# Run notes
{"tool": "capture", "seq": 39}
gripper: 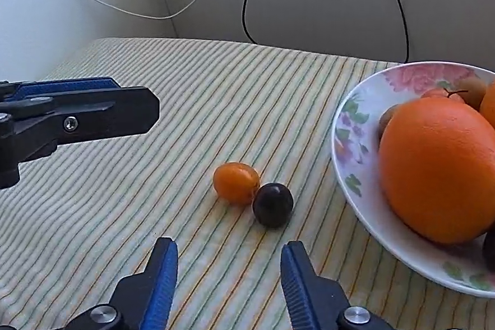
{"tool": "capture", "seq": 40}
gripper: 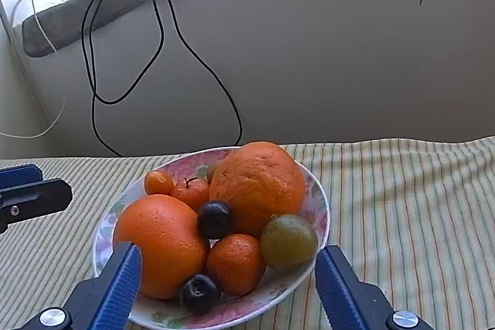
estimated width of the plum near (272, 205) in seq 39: 0.9 inches
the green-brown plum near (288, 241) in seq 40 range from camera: 7.4 inches
